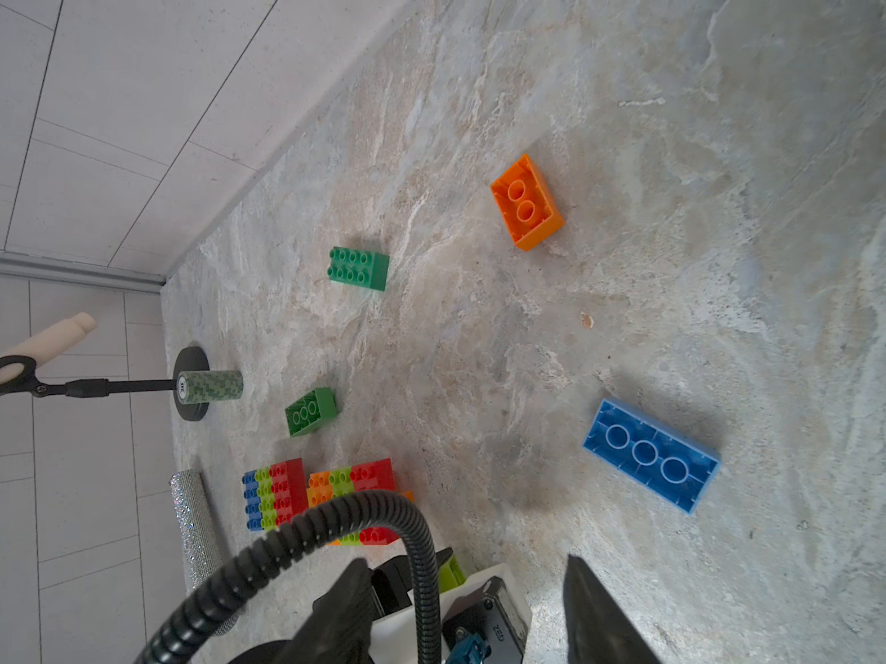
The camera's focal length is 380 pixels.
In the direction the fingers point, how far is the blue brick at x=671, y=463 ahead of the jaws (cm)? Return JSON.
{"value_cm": 10.0}
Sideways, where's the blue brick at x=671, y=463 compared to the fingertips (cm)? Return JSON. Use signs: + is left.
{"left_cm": -11.4}
